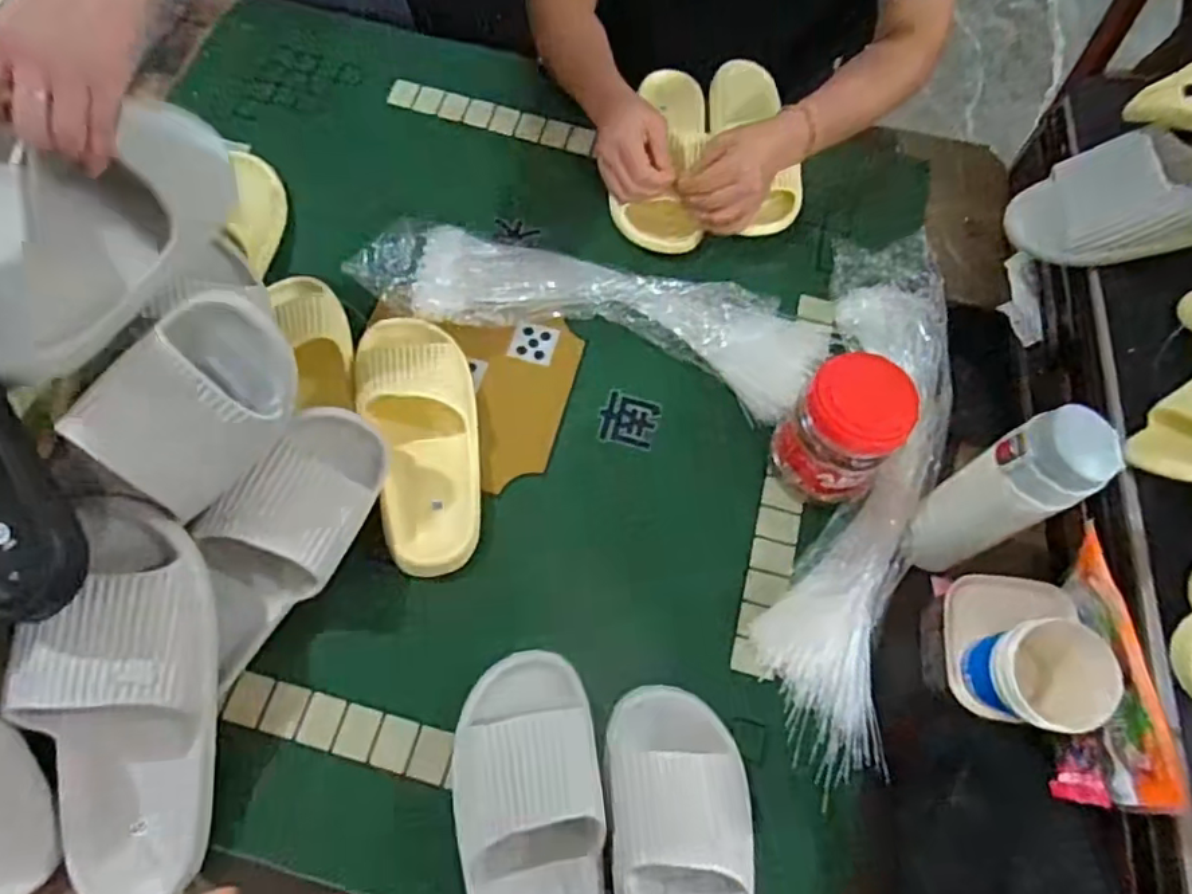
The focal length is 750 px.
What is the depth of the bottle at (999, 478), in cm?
57.1
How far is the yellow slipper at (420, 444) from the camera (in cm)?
68.2
